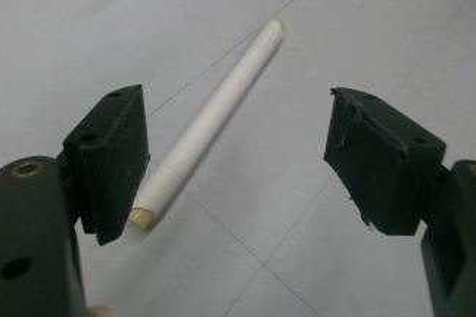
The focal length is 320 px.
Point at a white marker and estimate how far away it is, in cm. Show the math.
Location: (214, 118)
Endpoints: (198, 115), (217, 129)
Span in the image = √((217 − 198)² + (129 − 115)²) = 24 px
Actual span ≈ 1.2 cm
Depth = focal length × actual span / span in the image = 320 × 1.2 / 24 = 16.0 cm
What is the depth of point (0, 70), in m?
0.177
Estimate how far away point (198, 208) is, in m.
0.152
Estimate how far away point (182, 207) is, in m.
0.151
